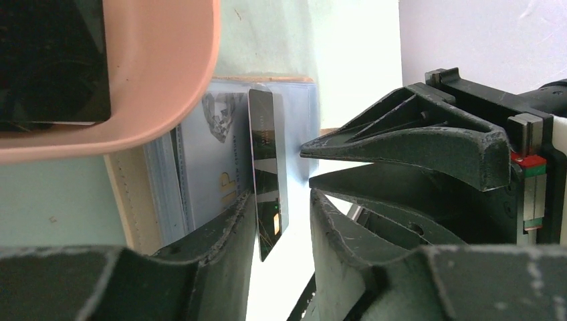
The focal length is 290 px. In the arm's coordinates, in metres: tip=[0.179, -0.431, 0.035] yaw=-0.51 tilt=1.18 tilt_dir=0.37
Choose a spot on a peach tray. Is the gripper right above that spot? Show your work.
Peach tray: pixel (167, 87)
Where the gripper would land: (239, 190)
Gap right in the image ≈ -0.067 m
Gap up in the image ≈ 0.046 m
Image right, in the arm's axes = (cos(yaw), sin(yaw)) = (cos(-0.51), sin(-0.51)) = (0.873, -0.488)
Image up, in the arm's axes = (-sin(yaw), cos(yaw)) = (0.488, 0.873)
Move = gap right × image right + gap up × image up = -0.067 × (0.873, -0.488) + 0.046 × (0.488, 0.873) = (-0.036, 0.073) m
New position = tip + move = (0.179, -0.431) + (-0.036, 0.073) = (0.143, -0.358) m
Length of the move = √((-0.036)² + 0.073²) = 0.081 m
Lined up (within 0.02 m)? 0.081 ≥ 0.02, so no
